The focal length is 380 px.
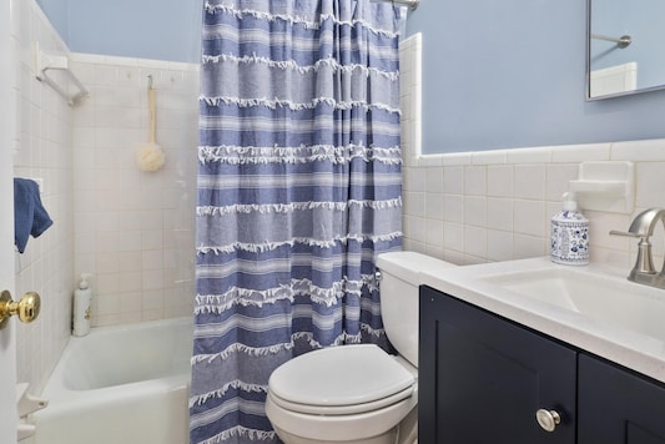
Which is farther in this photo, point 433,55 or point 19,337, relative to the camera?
point 433,55

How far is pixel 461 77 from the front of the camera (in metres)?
1.47

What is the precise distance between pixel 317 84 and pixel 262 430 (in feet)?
4.77

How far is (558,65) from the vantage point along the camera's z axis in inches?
44.5

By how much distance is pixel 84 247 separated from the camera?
6.86 feet

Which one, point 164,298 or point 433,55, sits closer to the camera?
point 433,55

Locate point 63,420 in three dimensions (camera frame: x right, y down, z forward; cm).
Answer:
(-99, 73, 137)

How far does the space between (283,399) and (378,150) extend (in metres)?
1.05

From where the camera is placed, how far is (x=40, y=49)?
1.44m

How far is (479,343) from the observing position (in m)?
0.76

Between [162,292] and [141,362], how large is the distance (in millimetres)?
399

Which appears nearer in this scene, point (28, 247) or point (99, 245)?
point (28, 247)

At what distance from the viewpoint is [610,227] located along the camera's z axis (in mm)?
998

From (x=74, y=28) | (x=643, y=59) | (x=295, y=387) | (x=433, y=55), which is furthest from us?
(x=74, y=28)

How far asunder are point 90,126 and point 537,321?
2303 mm

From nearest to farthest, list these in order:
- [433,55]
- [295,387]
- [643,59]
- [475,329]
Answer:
[475,329], [643,59], [295,387], [433,55]

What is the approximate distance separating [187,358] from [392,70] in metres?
1.61

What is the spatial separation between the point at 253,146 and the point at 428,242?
2.69 ft

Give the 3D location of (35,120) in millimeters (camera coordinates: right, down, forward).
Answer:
(-1151, -394, 1426)

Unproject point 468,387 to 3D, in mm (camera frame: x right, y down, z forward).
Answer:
(277, 338, 793)

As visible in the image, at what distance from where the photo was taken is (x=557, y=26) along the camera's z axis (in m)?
1.13

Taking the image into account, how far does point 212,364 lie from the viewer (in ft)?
4.86

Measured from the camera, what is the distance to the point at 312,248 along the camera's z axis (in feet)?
5.27
